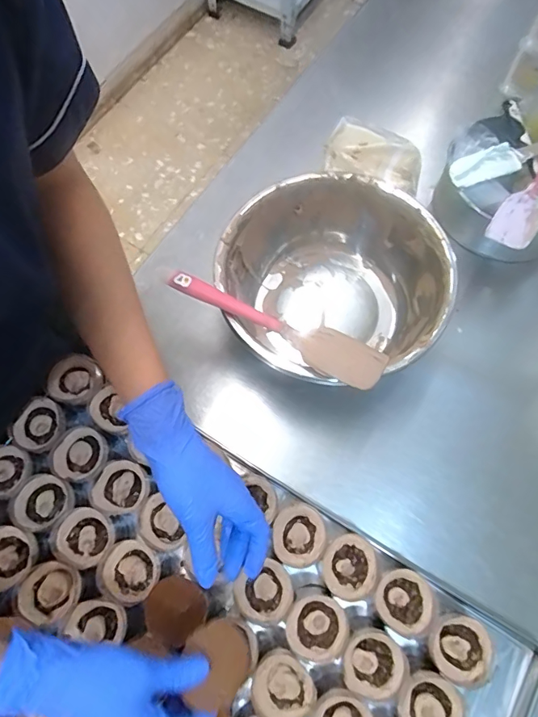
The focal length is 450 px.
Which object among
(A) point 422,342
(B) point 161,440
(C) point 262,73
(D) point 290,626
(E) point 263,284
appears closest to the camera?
(B) point 161,440

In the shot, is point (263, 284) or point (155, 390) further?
point (263, 284)

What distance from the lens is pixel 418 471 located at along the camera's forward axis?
21.50 inches

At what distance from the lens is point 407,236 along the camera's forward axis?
0.570 metres

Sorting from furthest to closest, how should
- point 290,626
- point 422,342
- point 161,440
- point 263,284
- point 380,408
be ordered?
point 263,284, point 380,408, point 422,342, point 290,626, point 161,440

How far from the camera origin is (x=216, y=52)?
5.795 feet

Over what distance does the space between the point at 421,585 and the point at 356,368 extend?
0.225m

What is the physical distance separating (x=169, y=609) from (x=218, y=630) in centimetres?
7.8

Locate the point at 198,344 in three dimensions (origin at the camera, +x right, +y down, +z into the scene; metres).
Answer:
(-0.097, -0.019, 0.618)

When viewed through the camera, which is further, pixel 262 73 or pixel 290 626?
pixel 262 73

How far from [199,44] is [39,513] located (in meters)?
1.901

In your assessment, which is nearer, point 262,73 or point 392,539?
point 392,539

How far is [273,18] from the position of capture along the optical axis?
5.633 ft

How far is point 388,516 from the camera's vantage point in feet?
1.704

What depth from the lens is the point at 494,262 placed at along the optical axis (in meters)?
0.638

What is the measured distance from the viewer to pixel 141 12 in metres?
1.663

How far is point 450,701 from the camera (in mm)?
413

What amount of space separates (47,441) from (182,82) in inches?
67.22

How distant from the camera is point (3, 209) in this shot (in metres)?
0.213

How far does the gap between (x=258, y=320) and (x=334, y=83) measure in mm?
536

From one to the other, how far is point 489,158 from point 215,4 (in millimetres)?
1730

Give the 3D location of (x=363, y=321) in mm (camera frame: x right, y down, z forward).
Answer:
(128, -50, 617)

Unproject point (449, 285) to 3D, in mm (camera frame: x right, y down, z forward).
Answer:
(203, -82, 509)
